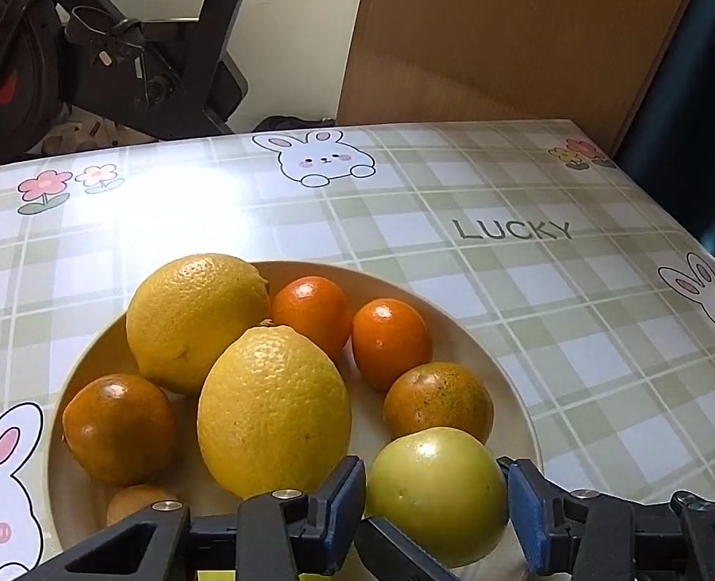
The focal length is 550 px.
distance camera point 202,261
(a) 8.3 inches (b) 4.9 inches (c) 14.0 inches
(a) 8.3 inches
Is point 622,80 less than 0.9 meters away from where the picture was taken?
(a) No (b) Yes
(b) Yes
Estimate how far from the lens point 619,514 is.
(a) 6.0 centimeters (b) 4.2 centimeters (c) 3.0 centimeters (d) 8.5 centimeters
(d) 8.5 centimeters
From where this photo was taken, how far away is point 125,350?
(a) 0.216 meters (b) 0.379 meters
(a) 0.216 meters
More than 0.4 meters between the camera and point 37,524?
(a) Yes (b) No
(b) No
